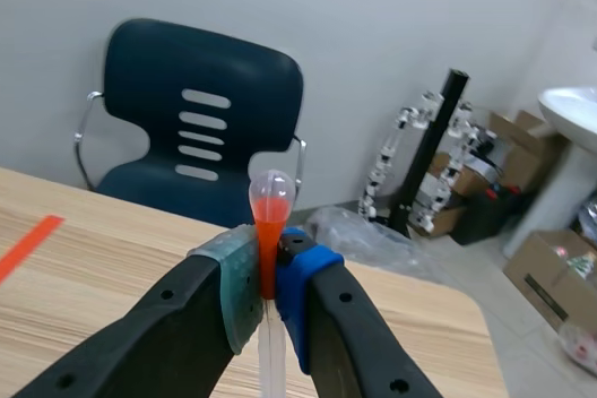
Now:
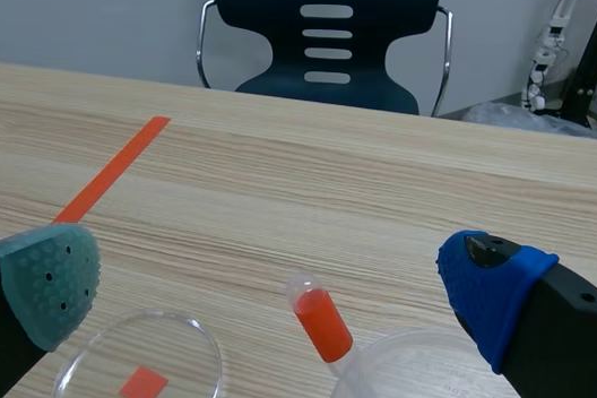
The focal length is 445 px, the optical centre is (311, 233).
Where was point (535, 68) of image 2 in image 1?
[369, 183]
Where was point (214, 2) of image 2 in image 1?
[101, 95]
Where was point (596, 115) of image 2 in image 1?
[413, 226]
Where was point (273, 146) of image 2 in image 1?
[154, 254]
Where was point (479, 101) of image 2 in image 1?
[326, 203]
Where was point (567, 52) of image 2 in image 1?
[393, 175]
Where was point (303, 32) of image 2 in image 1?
[179, 132]
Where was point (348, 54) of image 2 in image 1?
[218, 157]
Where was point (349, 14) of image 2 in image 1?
[223, 126]
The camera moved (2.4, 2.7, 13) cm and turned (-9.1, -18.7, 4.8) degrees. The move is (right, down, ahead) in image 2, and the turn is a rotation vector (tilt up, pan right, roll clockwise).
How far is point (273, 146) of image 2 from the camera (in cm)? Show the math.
Same point in image 1: (154, 254)
Lens distortion: small
Corrected for the turn = (154, 254) rotated by (9.1, 18.7, -4.8) degrees = (304, 190)
Disparity in y = 190 - 146 = 44 px
Pixels from centre = 190 - 233 = -43 px
Depth = (focal length · move down - pixels from centre · move ahead) / disparity = (445 · 2.7 - (-43) · 13) / 44 = (1201.5 - (-559)) / 44 = 1760.5 / 44 = 40.0 cm
